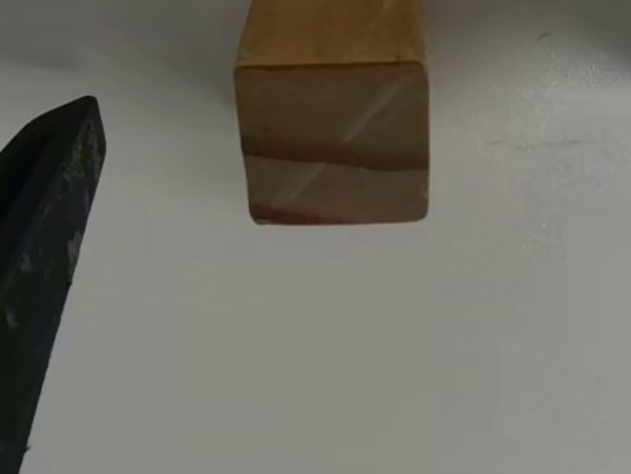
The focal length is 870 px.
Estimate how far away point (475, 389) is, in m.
0.18
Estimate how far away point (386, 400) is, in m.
0.18
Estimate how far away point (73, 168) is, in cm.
10.9
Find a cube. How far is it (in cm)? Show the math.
Position in the image: (332, 105)
Edge pixels: (236, 107), (428, 103)
Size in the image = √((428 − 236)² + (107 − 103)²) = 192 px
Real size ≈ 2.5 cm
Depth = focal length × real size / size in the image = 870 × 2.5 / 192 = 11.3 cm
